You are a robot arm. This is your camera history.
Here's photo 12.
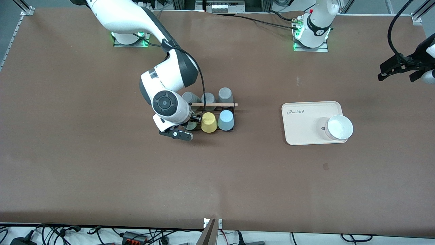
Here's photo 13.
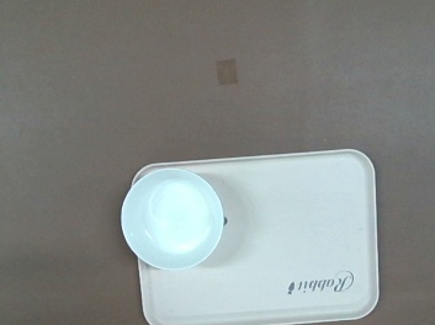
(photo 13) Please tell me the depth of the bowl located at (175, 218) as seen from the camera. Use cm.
about 59.2 centimetres
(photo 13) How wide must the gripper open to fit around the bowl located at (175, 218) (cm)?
about 12.1 centimetres
